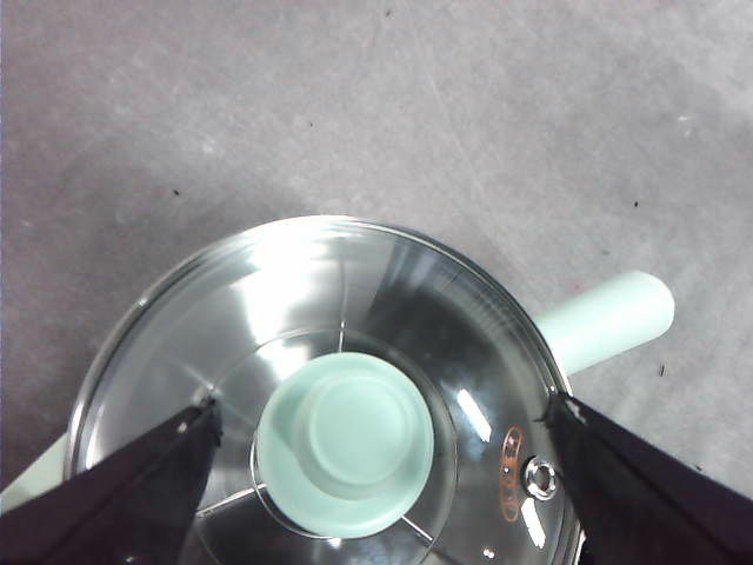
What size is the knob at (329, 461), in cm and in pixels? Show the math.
Physical size ≈ 4.8 cm
Edge pixels: (281, 510), (410, 381)
Size in pixels = √((410 − 281)² + (510 − 381)²) = 182 px
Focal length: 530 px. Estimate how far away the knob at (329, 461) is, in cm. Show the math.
Distance = focal length × physical size ÷ size in pixels = 530 × 4.8 ÷ 182 = 14.0 cm
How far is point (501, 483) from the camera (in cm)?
17.2
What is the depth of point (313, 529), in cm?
14.1
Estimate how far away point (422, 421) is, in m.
0.144
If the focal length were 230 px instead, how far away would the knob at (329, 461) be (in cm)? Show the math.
Distance = focal length × physical size ÷ size in pixels = 230 × 4.8 ÷ 182 = 6.1 cm
